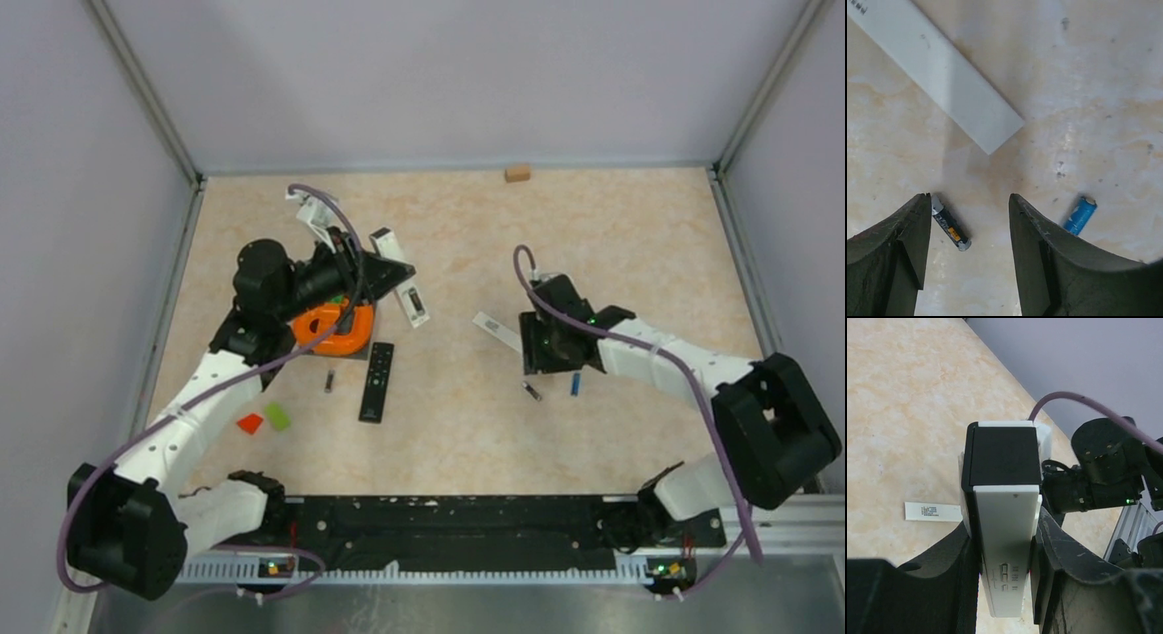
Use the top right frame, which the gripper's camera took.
distance from the point at [859, 220] to the dark battery seen at [950, 230] - 68 mm.
farther from viewpoint the point at [1051, 247] vs the point at [1056, 220] - The point at [1056, 220].
closer to viewer the point at [1023, 212] vs the point at [1078, 172] - The point at [1023, 212].
distant one of the point at [878, 97], the point at [859, 220] - The point at [859, 220].
the point at [878, 97] to the point at [1078, 172] dist - 126 mm.
